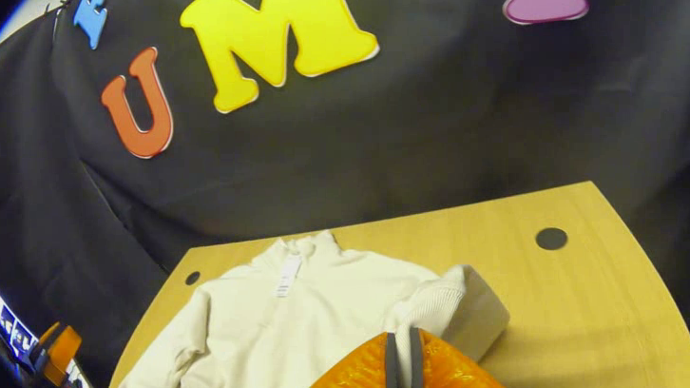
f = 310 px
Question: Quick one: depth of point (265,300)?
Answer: around 52.5 cm

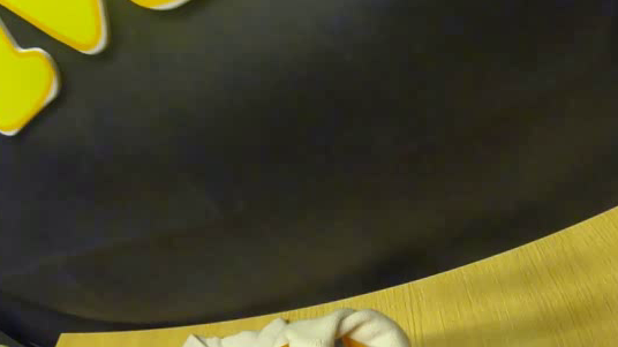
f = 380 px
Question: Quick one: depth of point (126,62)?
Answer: around 24.1 cm

